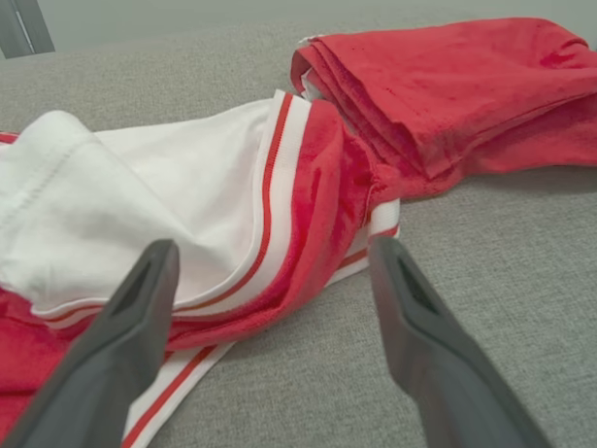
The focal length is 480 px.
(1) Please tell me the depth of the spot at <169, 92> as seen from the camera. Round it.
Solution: Approximately 31 cm.
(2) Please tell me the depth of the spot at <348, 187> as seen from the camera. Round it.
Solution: Approximately 19 cm.
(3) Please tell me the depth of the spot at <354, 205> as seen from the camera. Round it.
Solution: Approximately 19 cm.
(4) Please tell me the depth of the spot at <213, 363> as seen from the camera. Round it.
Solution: Approximately 18 cm.
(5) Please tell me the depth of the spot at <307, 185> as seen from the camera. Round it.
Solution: Approximately 18 cm.
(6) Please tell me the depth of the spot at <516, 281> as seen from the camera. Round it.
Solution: Approximately 21 cm.
